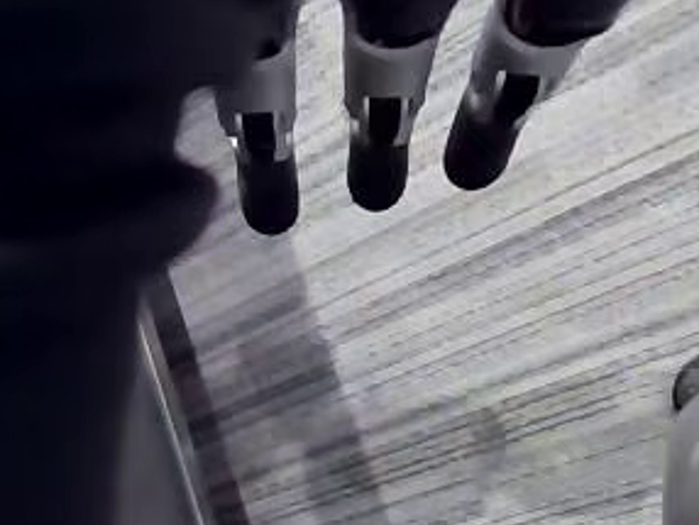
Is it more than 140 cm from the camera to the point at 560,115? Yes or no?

No.

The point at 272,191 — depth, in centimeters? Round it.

18 cm.

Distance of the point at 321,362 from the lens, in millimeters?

683 mm.

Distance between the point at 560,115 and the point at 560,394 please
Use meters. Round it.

0.22 m.

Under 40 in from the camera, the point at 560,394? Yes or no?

Yes.

